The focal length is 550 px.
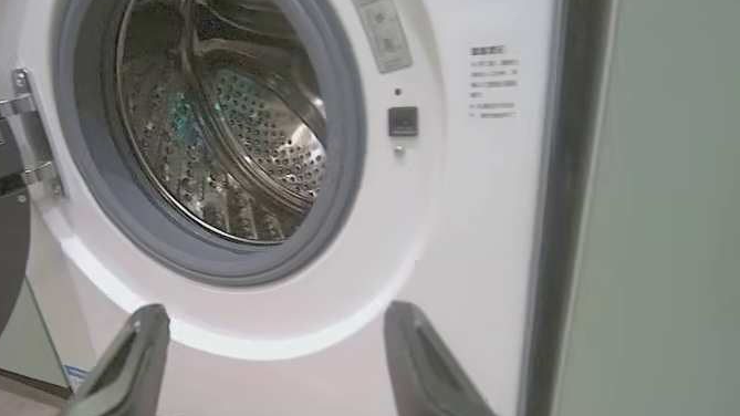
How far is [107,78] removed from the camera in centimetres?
58.0

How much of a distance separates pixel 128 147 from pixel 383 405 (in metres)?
0.415

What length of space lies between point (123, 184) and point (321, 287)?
270mm

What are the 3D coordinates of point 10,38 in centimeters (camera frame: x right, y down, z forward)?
(-37.2, -18.0, 53.1)

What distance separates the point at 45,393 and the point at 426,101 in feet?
2.865

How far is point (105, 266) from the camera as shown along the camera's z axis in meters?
0.615

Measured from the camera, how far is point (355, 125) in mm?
450

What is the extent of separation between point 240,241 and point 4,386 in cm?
66.1

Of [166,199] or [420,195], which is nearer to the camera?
[420,195]

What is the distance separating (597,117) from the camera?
397 mm

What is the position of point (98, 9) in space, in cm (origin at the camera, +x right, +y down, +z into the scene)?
(-25.7, -19.1, 50.6)

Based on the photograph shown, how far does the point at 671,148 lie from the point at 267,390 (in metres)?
0.430

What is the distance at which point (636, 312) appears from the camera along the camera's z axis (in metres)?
0.436

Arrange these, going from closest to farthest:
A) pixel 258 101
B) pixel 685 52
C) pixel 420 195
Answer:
pixel 685 52 → pixel 420 195 → pixel 258 101

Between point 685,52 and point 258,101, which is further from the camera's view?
point 258,101

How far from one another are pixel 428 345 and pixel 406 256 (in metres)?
0.380

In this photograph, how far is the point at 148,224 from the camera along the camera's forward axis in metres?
0.593

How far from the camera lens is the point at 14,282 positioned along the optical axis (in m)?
0.538

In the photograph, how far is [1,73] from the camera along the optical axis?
547mm

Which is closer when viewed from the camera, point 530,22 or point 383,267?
point 530,22

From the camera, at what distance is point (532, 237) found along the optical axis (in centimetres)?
42.6

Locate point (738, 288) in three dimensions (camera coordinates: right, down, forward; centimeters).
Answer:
(25.1, 5.7, 40.9)

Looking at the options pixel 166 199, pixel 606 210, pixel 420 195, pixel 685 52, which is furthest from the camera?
pixel 166 199
